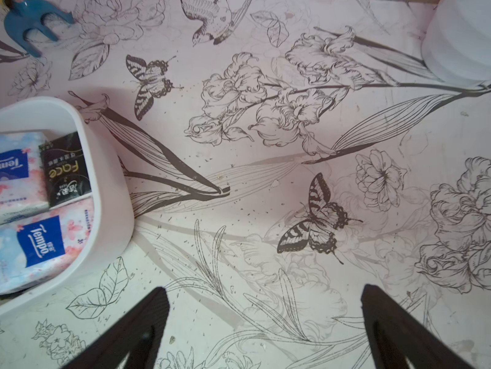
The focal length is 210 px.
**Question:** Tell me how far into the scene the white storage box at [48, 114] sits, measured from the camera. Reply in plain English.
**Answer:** From the viewpoint of this photo, the white storage box at [48, 114] is 7.9 inches away.

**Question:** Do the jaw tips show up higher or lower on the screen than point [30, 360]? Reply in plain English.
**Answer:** The jaw tips are higher in the photo.

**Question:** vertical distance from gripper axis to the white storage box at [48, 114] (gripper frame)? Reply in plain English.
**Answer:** In the tool frame, the up-or-down offset from the tool line to the white storage box at [48, 114] is 2.0 inches up.

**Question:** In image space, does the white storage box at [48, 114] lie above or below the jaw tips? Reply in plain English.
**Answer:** The white storage box at [48, 114] appears above the jaw tips in the image.

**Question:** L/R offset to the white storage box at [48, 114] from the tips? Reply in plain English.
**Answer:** I need to move sideways to line up with the white storage box at [48, 114], and the move is 8.4 inches to the left.

